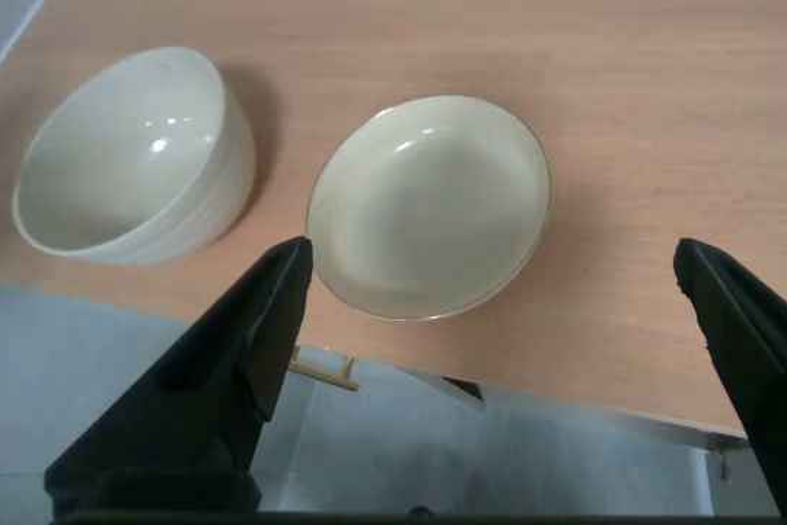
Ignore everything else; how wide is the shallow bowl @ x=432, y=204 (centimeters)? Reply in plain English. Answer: The shallow bowl @ x=432, y=204 is approximately 13.3 cm in width.
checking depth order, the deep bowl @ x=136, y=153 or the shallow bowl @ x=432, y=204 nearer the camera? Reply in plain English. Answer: Between the shallow bowl @ x=432, y=204 and the deep bowl @ x=136, y=153, the nearer to the camera turns out to be the shallow bowl.
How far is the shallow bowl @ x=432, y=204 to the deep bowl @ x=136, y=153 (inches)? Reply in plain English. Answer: The estimated distance from the deep bowl @ x=136, y=153 to the shallow bowl @ x=432, y=204 is 8.5 in.
